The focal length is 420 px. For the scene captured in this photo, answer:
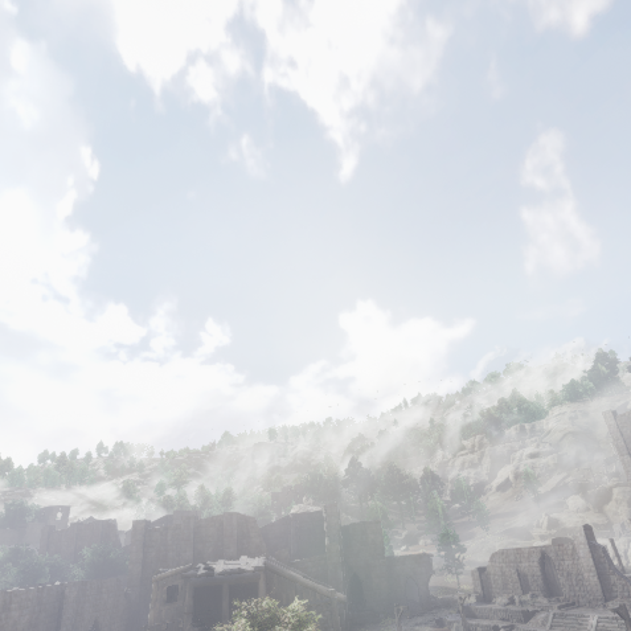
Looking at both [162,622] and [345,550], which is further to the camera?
[345,550]

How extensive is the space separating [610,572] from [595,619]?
16.2 ft

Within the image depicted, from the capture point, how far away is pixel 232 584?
89.2 feet

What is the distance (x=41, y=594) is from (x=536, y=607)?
40135mm

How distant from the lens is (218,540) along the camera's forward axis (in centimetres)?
4162

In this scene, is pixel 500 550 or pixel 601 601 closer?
pixel 601 601

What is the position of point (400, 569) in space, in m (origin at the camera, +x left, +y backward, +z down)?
(-10.94, -50.57, 32.42)

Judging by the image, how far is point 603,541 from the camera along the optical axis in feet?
183

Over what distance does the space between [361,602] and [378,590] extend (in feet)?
9.23

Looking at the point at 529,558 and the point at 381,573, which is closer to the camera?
the point at 529,558

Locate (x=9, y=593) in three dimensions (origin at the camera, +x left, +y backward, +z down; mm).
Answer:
(19254, -27402, 17871)

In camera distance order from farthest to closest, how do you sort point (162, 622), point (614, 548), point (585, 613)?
point (614, 548), point (585, 613), point (162, 622)

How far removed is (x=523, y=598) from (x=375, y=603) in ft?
59.7

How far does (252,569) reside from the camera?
26.9 metres

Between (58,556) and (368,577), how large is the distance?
42.2 meters

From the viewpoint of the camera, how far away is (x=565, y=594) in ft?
115

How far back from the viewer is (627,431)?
50152 mm

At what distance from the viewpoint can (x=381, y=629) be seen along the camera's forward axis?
42184 millimetres

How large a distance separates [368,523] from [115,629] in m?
29.2

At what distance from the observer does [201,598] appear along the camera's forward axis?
93.0 feet

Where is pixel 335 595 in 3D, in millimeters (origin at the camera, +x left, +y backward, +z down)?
(-1551, -28852, 20243)

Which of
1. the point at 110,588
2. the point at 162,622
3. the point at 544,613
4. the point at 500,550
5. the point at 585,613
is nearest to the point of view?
the point at 162,622

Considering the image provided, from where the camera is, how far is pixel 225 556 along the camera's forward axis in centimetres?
4050
